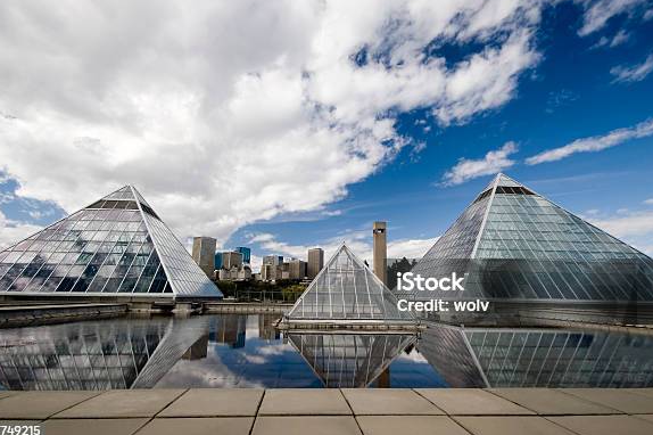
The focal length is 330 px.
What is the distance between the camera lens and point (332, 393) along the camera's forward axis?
6.81m

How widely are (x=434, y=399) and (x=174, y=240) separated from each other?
4952 cm

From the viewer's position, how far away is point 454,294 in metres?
34.5

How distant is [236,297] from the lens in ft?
202

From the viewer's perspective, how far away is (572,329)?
23549mm

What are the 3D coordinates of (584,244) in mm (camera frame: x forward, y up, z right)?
(38230, -3034, 29031)

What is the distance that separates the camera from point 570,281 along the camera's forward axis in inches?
1296

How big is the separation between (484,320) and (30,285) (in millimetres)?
44239

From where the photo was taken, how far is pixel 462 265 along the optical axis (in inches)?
1410

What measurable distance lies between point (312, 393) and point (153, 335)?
14309mm

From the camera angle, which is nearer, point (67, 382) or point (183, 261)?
point (67, 382)

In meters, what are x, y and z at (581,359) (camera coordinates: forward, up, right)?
(13.03, -5.43, 9.78)

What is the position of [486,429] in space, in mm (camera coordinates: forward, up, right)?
(5109, -3199, 2405)

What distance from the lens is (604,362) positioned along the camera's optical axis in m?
12.6

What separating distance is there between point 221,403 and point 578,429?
5798mm

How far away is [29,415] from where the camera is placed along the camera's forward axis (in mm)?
5277

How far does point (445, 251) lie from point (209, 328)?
105 ft

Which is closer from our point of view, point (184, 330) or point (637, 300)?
point (184, 330)

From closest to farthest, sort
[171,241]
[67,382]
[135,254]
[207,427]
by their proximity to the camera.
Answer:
[207,427] → [67,382] → [135,254] → [171,241]

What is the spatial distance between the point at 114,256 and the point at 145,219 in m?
7.36

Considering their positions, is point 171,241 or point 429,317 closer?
point 429,317

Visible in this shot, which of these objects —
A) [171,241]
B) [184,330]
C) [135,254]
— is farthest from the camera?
[171,241]

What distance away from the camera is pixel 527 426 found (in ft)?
17.4
